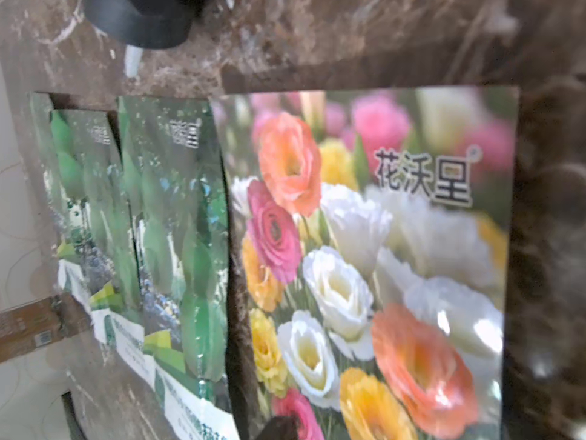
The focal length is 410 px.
The distance between the lens and the point at (x=457, y=195) is 82 millimetres.
Between the point at (x=438, y=339) and the point at (x=572, y=152), the one more in the foreground is the point at (x=572, y=152).
When the point at (x=419, y=192) and the point at (x=60, y=116) are compared by distance to the camera, the closer is the point at (x=419, y=192).
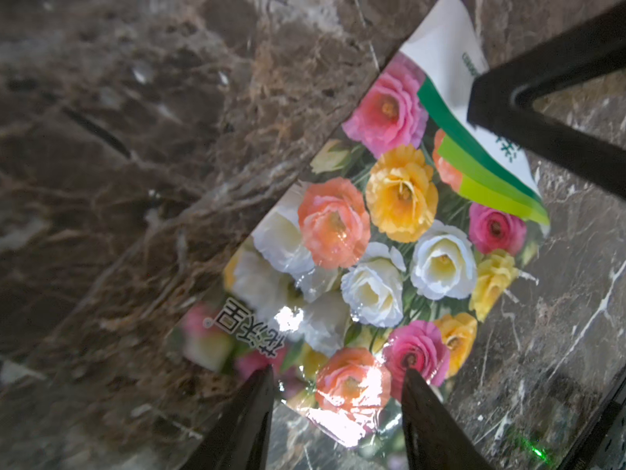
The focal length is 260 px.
The distance between the lens and the point at (x=486, y=327) is 151 millimetres.
When the point at (x=49, y=289) and the point at (x=382, y=436) are compared by distance to the camera, the closer is the point at (x=49, y=289).
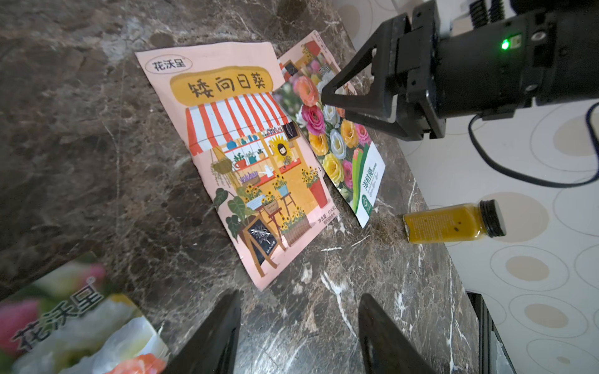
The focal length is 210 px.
The distance between the lens and the point at (x=112, y=101) is 123 millimetres.
When the point at (x=50, y=123) and the point at (x=294, y=174) are compared by distance to the camera, the closer is the point at (x=50, y=123).
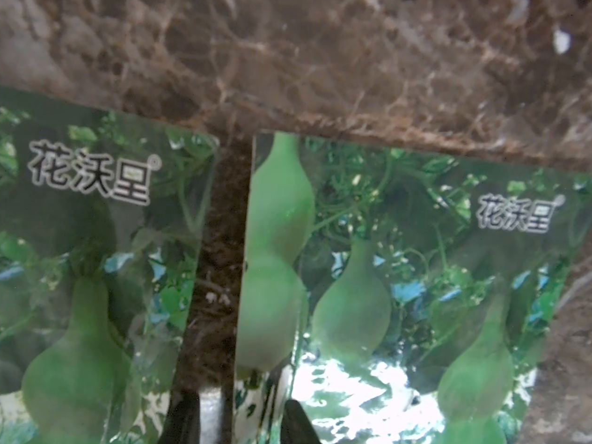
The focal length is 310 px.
The distance between the lens and the point at (x=22, y=90) is 62 millimetres.
When the point at (x=54, y=377) and the point at (x=432, y=316) are compared by distance to the camera, the closer is the point at (x=54, y=377).
